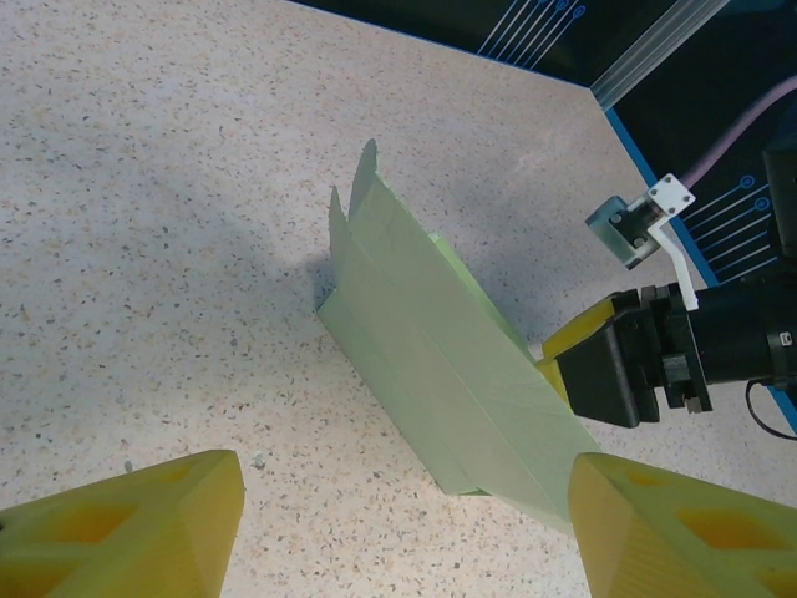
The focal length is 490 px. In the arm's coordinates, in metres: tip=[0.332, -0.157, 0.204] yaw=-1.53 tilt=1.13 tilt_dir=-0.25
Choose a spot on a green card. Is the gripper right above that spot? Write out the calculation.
Green card: pixel (414, 320)
Going straight down, the gripper lands at: (201, 556)
Offset right in the picture ≈ 0.042 m
Offset up in the picture ≈ 0.081 m
Picture right, in the arm's axes = (cos(yaw), sin(yaw)) = (cos(-1.53), sin(-1.53)) = (0.041, -0.999)
Picture up, in the arm's axes = (-sin(yaw), cos(yaw)) = (0.999, 0.041)
Move = offset right * picture right + offset up * picture up = 0.042 * (0.041, -0.999) + 0.081 * (0.999, 0.041) = (0.083, -0.039) m
New position = tip + move = (0.332, -0.157) + (0.083, -0.039) = (0.415, -0.196) m
Distance to move = sqrt(0.083^2 + (-0.039)^2) = 0.092 m
Lined up (within 0.02 m)? 0.092 >= 0.02, so no
